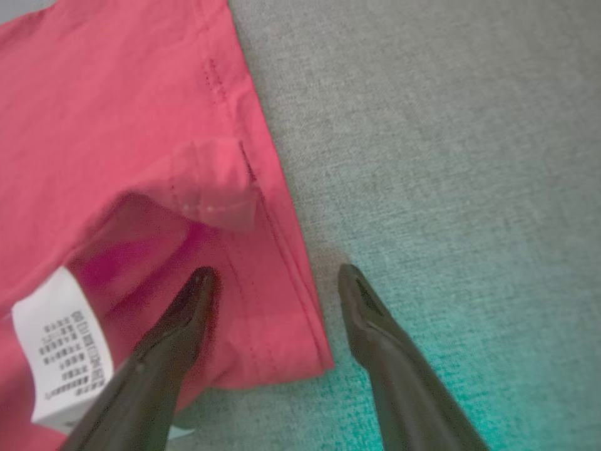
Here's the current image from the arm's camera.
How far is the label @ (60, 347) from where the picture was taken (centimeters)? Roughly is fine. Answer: 7
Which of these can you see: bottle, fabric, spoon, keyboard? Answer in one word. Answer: Fabric
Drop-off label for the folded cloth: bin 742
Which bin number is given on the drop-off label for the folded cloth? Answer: Bin 742
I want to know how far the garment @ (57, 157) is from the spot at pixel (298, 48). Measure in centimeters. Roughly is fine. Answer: 11
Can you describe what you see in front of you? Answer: A reddish-pink piece of fabric with a printed tag lies folded on a grey-green woven surface, with two dark gripper fingertips near its corner.
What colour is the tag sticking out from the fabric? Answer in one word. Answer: White
